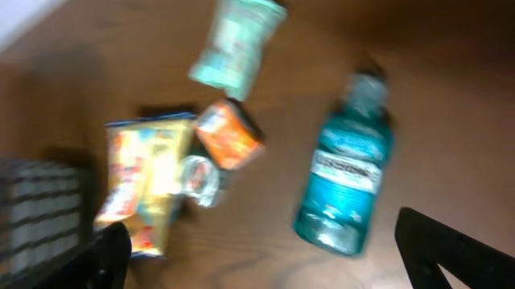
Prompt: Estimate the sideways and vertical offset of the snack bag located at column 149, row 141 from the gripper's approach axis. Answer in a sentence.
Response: The sideways and vertical offset from the gripper's axis to the snack bag located at column 149, row 141 is 0.140 meters to the left and 0.069 meters down.

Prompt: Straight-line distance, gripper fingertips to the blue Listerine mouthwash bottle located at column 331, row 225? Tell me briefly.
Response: Estimated at 0.183 meters.

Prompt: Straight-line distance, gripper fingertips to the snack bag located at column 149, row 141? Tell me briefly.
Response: 0.285 meters from the fingertips.

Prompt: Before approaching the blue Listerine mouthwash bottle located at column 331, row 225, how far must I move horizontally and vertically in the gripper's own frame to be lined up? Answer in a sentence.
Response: Move the gripper 0.075 meters to the right and 0.108 meters down.

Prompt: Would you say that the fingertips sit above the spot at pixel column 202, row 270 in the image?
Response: Yes.

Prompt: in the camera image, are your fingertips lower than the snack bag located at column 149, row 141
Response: Yes.

